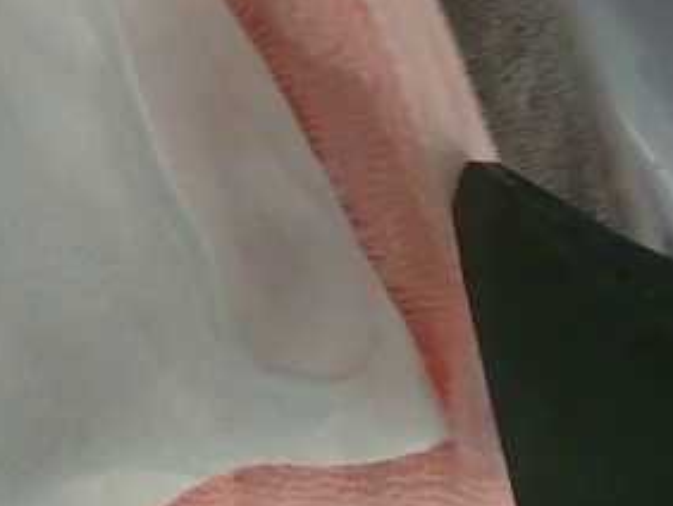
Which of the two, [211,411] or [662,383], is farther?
[211,411]

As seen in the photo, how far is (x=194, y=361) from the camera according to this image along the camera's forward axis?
0.198 metres

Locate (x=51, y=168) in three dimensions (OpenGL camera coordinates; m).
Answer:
(-0.060, 0.018, -0.190)

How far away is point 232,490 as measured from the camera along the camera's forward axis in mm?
217

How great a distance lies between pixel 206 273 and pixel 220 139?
28 millimetres

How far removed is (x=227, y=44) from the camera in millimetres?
186

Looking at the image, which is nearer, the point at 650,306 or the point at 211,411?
the point at 650,306

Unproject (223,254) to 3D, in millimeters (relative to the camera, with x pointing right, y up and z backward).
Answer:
(-23, 0, -191)

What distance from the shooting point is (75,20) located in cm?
18.2

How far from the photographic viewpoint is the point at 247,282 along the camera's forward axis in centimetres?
19.2

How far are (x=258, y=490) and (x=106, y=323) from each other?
0.173ft

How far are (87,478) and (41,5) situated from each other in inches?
4.20

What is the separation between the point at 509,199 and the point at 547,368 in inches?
1.01

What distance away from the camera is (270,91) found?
189 millimetres

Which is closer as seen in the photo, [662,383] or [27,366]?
[662,383]

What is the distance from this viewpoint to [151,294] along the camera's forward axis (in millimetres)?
195

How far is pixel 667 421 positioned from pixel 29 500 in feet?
0.518

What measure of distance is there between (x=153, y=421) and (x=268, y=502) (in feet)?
0.109

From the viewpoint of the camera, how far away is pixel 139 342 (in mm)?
199

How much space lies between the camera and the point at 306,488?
0.701 ft

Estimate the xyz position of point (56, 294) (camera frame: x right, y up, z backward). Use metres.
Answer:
(-0.061, -0.009, -0.197)
